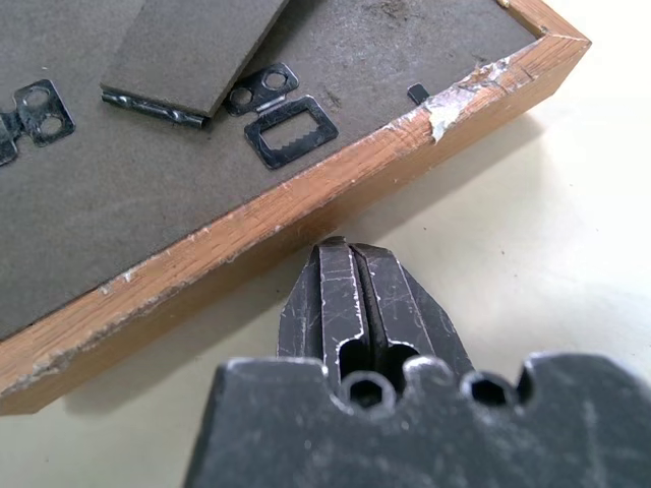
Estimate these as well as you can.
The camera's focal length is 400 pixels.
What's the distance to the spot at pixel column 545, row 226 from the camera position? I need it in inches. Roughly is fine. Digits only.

5

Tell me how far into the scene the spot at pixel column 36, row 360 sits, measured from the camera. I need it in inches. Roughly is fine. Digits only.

4

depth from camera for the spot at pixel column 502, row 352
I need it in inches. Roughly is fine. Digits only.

4

